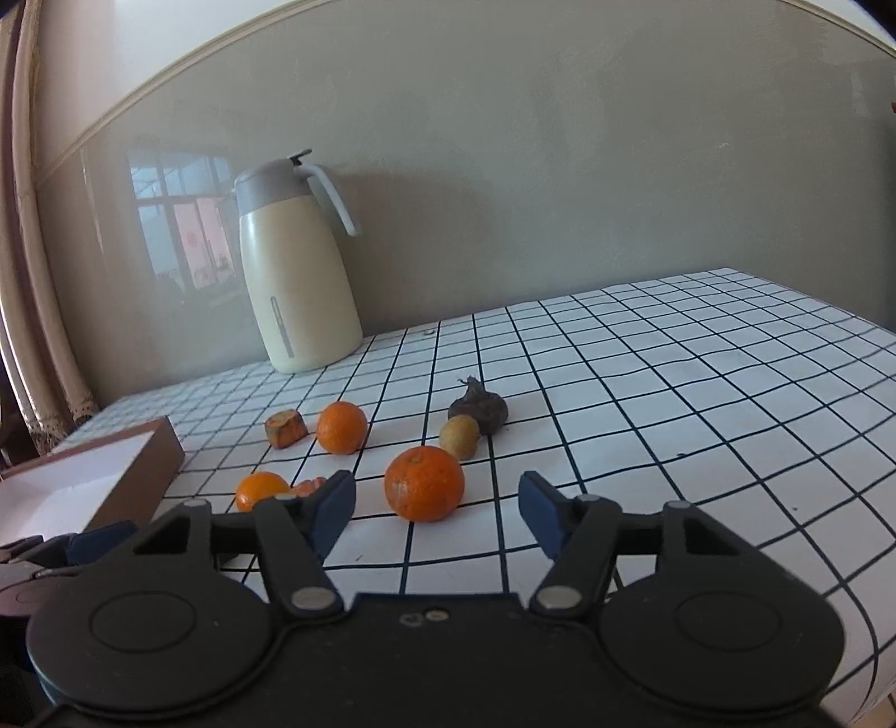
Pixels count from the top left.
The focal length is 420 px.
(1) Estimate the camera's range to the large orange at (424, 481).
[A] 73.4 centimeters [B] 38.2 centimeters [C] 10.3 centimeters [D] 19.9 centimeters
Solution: [D] 19.9 centimeters
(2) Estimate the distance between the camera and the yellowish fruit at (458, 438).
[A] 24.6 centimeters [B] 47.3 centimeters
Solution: [A] 24.6 centimeters
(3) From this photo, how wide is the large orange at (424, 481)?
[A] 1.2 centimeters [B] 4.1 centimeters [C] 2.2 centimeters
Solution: [B] 4.1 centimeters
